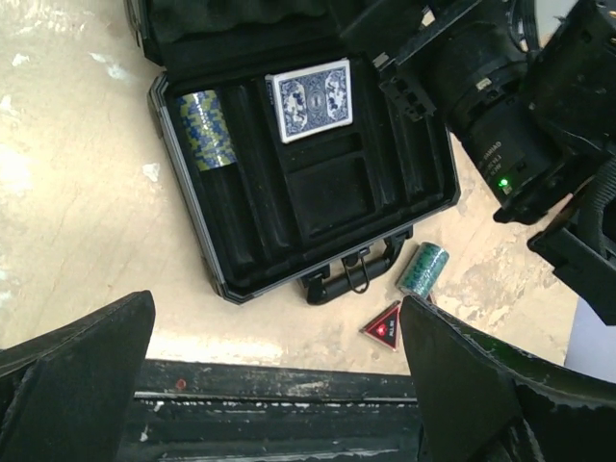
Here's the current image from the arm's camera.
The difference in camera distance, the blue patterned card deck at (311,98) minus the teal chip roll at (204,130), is 6cm.
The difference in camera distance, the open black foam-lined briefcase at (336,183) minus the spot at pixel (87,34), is 12cm.
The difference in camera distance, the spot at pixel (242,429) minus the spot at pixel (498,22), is 20cm.
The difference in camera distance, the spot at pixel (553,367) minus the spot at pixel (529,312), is -61cm.
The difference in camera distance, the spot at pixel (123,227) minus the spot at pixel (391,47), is 11cm.
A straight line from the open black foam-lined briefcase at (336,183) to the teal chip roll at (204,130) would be 17cm long.
